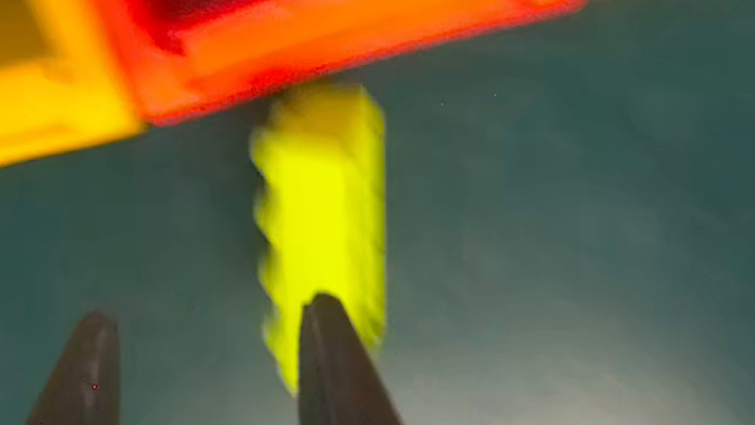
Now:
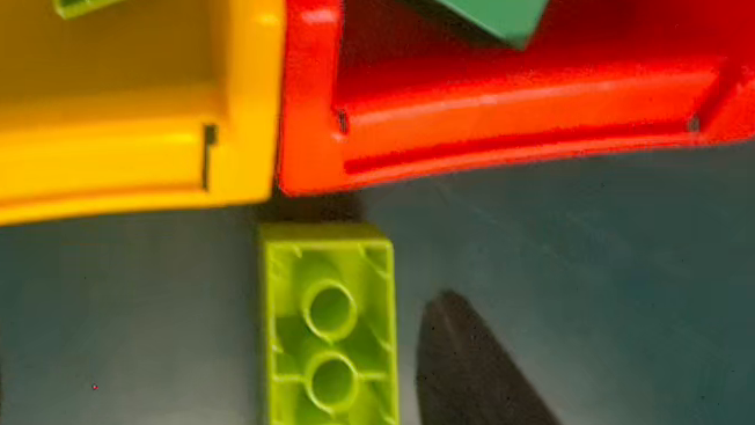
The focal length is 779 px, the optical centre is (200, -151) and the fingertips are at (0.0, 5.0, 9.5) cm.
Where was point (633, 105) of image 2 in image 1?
out of view
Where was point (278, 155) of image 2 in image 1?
[128, 84]
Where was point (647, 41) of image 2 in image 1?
out of view
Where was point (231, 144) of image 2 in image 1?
[79, 80]
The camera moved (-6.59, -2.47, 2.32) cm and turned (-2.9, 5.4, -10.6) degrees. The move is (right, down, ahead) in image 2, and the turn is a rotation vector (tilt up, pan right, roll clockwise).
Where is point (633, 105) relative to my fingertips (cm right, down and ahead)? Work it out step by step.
Match in image 1: out of view, so can't triangulate
Depth ≈ 18.7 cm
Right of the camera ≈ 10.4 cm
Down from the camera ≈ 5.7 cm
Offset = (right, down, depth) − fingertips = (10.4, 5.7, 18.7) − (0.0, 5.0, 9.5) = (10.4, 0.7, 9.2) cm
If I closed now, would that point be between the fingertips? no
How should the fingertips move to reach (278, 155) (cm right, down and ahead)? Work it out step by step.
Match in image 1: (128, 84)
Lens distortion: small
With the camera's turn undone = (128, 84) rotated by (2.9, -5.4, 10.6) degrees = (16, 21)
Parallax in x = 16 − 278 = -262 px
Pixels from centre = 16 − 200 = -184 px
Depth = (focal length × move right − pixels from centre × move ahead) ÷ parallax = (779 × (-6.59) − (-184) × 2.32) ÷ (-262) = (-5133.61 − (-426.88)) ÷ (-262) = -4706.73 ÷ (-262) = 18.0 cm
Right of the camera ≈ 1.8 cm
Down from the camera ≈ 6.6 cm
Offset = (right, down, depth) − fingertips = (1.8, 6.6, 18.0) − (0.0, 5.0, 9.5) = (1.8, 1.6, 8.5) cm
If I closed now, would that point be between the fingertips? no
